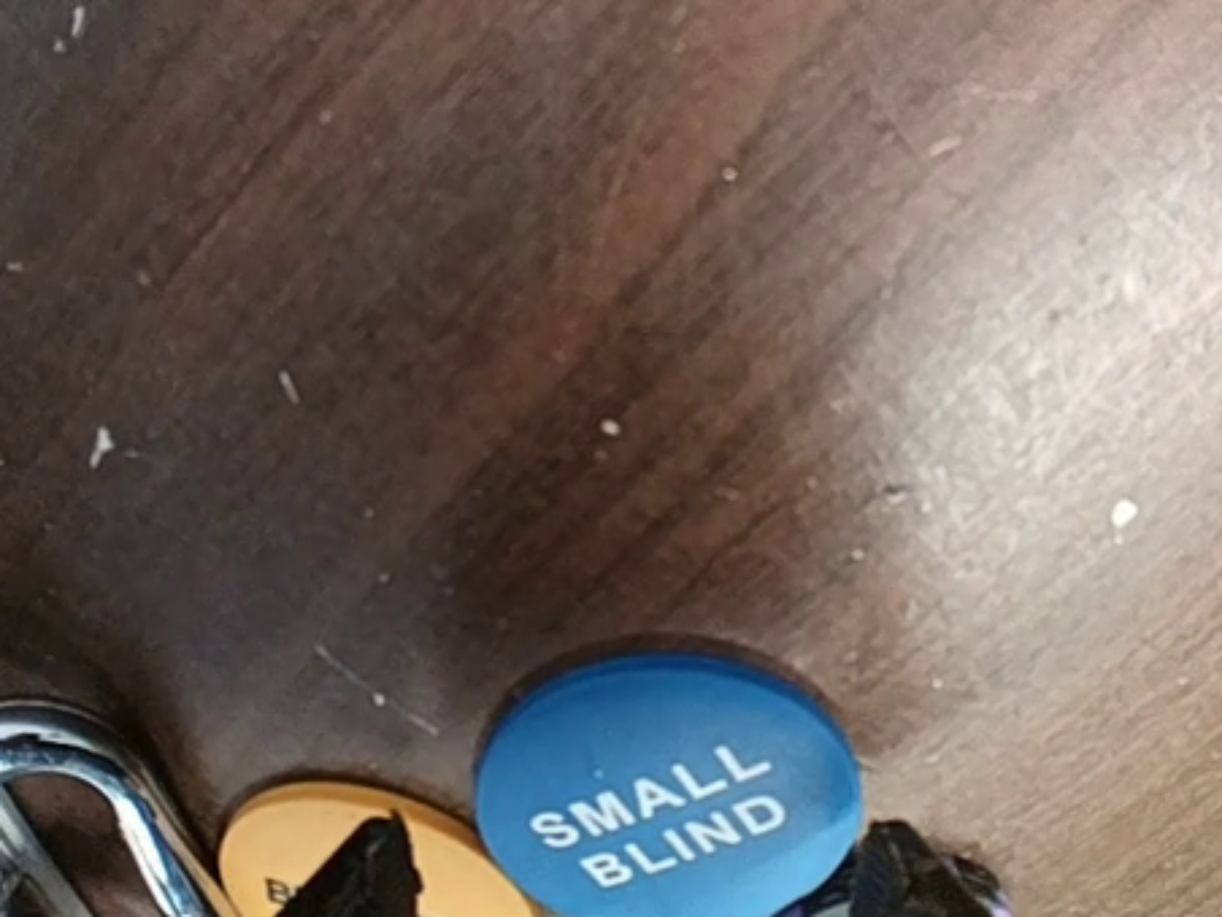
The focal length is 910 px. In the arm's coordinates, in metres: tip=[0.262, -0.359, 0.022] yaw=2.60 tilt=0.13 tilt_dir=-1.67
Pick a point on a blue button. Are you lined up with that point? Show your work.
Blue button: pixel (669, 796)
Where the gripper would land: (638, 808)
Gap right in the image: about 0.003 m
Gap up in the image: about 0.002 m
Image right, in the arm's axes = (cos(yaw), sin(yaw)) = (cos(2.60), sin(2.60)) = (-0.857, 0.516)
Image up, in the arm's axes = (-sin(yaw), cos(yaw)) = (-0.516, -0.857)
Move = gap right * image right + gap up * image up = 0.003 * (-0.857, 0.516) + 0.002 * (-0.516, -0.857) = (-0.004, 0.000) m
Target = tip + move = (0.262, -0.359) + (-0.004, 0.000) = (0.258, -0.359) m
Distance to move = sqrt((-0.004)^2 + 0.000^2) = 0.004 m
Lined up (within 0.02 m)? 0.004 < 0.02, so yes
